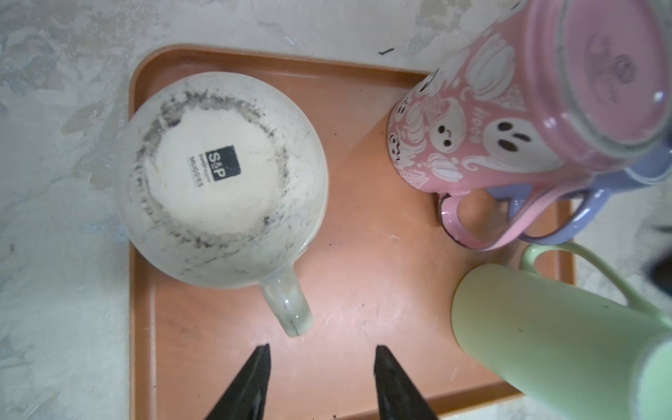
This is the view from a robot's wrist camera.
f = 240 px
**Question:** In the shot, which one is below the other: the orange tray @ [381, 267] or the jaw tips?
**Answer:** In the shot, the jaw tips are below the orange tray @ [381, 267].

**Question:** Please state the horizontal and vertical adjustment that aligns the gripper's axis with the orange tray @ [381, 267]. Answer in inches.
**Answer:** Move 2.0 in to the right and 1.8 in down.

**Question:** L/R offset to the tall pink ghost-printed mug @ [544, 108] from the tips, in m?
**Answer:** Should be 0.088 m to the right.

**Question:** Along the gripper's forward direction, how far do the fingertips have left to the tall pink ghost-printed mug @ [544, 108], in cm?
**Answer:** Around 3.5 cm to go.

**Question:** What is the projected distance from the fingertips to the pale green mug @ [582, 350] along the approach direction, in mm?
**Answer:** Looks like 19 mm.

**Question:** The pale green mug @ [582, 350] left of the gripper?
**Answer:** No.

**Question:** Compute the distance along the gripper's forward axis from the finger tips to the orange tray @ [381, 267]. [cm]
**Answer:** 9.1 cm forward.

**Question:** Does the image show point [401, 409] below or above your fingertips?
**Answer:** In the image, point [401, 409] is below the fingertips.

